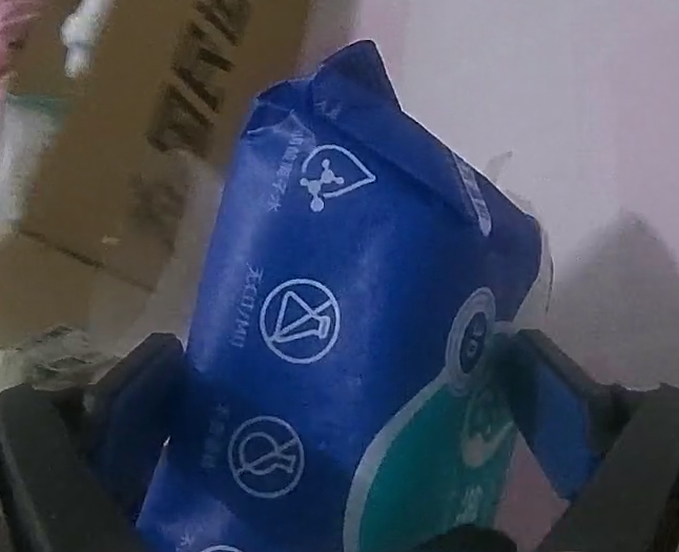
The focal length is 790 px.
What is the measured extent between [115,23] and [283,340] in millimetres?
249

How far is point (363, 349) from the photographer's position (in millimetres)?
117

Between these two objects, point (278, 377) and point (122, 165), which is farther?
point (122, 165)

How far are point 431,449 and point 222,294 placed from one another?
0.04 metres

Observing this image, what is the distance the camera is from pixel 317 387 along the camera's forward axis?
0.12 metres

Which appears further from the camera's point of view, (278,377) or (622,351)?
(622,351)

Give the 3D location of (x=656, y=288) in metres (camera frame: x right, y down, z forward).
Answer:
(0.082, 0.005, 0.193)

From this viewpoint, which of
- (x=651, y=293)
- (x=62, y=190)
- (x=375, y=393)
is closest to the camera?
(x=375, y=393)

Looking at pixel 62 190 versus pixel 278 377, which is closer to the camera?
pixel 278 377

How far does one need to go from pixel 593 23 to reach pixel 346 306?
0.17m

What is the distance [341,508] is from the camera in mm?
115

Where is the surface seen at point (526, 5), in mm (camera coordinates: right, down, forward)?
(70, -99, 275)

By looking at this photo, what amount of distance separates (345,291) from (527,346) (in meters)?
0.03

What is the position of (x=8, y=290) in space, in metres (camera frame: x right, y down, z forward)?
(-0.152, 0.010, 0.341)

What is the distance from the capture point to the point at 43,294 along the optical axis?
1.102 feet

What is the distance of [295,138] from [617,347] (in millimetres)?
114

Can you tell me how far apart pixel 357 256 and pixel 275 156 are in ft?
0.07

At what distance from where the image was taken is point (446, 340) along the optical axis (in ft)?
0.40

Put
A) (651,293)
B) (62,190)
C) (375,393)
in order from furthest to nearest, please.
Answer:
(62,190) → (651,293) → (375,393)

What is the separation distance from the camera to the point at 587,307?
8.23 inches

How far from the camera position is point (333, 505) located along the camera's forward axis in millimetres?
115

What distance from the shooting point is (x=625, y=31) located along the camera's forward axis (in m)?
0.23

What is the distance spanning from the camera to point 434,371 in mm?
120
